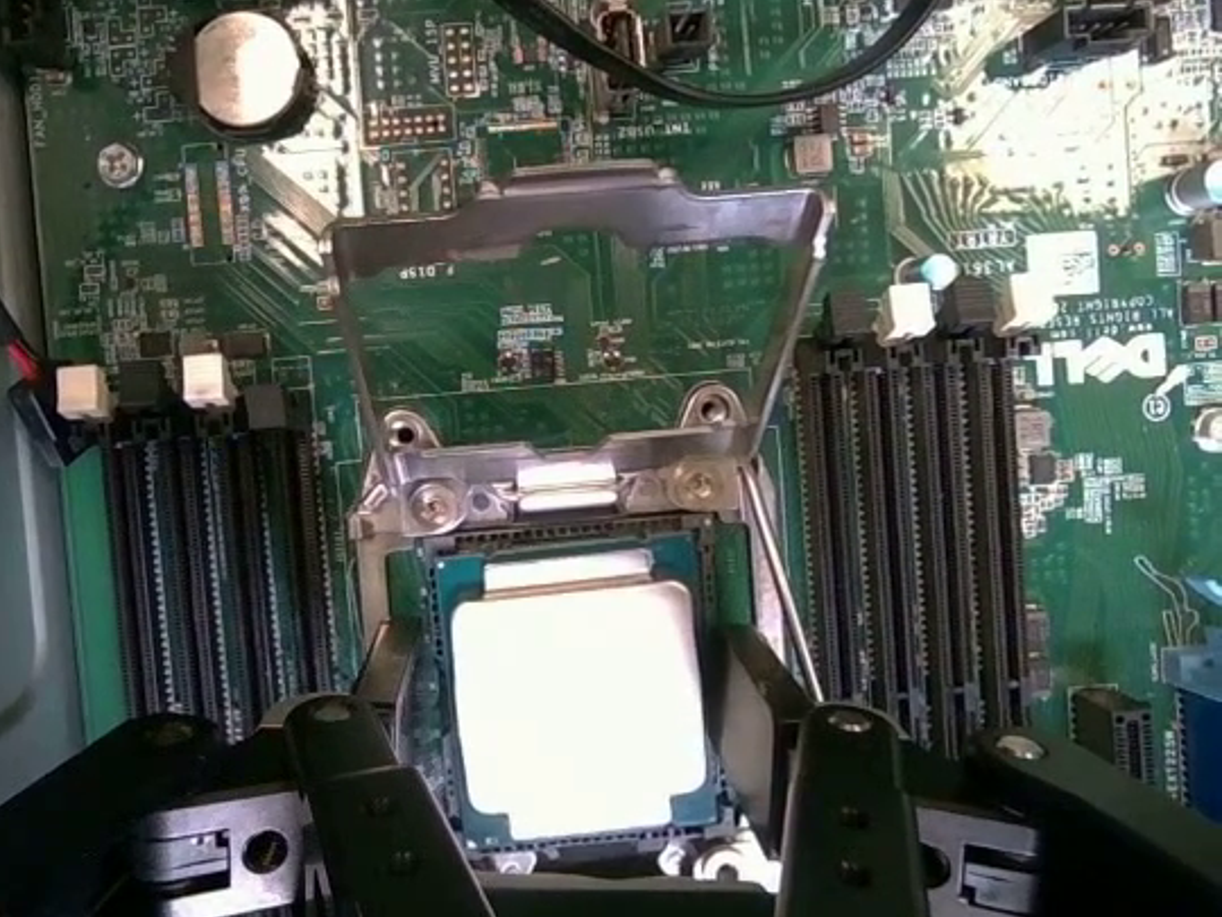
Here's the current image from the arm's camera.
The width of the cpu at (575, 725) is 1.7 inches.
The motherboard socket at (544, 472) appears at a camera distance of 6.2 inches.
